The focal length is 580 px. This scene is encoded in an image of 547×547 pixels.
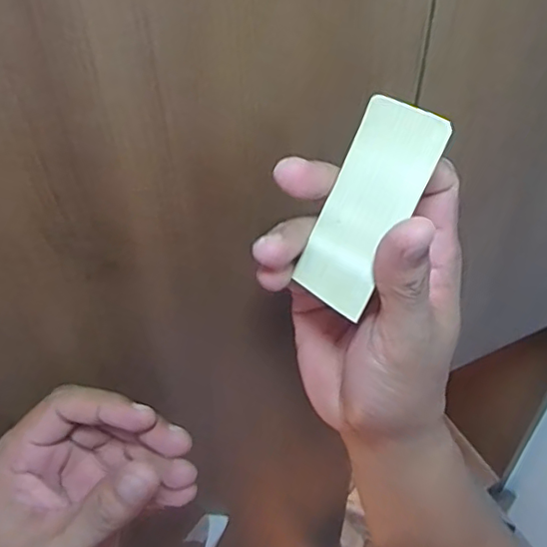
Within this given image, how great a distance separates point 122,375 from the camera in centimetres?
32.6

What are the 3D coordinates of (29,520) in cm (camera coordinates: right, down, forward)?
(-11.5, 11.6, 27.2)

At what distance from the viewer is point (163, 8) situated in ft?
0.695

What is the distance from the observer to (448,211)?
10.47 inches

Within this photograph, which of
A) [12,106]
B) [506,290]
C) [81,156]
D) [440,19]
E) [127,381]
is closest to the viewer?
[12,106]

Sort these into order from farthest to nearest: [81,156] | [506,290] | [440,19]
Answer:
[506,290], [440,19], [81,156]

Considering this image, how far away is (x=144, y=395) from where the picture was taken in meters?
0.351

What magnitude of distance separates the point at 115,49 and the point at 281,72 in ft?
0.239

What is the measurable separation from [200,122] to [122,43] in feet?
0.154

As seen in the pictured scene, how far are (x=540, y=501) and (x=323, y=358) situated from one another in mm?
901

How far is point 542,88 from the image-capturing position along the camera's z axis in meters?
0.344

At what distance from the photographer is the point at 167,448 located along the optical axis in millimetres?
279

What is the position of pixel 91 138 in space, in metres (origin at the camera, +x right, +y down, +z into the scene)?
(-0.072, -0.054, 0.230)

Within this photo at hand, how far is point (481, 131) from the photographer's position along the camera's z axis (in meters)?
0.337

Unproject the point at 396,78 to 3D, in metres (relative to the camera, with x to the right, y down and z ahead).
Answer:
(0.060, -0.096, 0.286)

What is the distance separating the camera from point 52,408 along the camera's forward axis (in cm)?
27.8

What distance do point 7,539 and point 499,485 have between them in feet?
2.828

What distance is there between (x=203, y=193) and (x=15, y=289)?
0.094 metres

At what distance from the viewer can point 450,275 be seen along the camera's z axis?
272mm

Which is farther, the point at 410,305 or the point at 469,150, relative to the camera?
the point at 469,150

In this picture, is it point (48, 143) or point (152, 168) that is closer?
point (48, 143)

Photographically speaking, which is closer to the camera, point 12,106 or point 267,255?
point 12,106

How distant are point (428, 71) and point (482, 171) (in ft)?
0.311
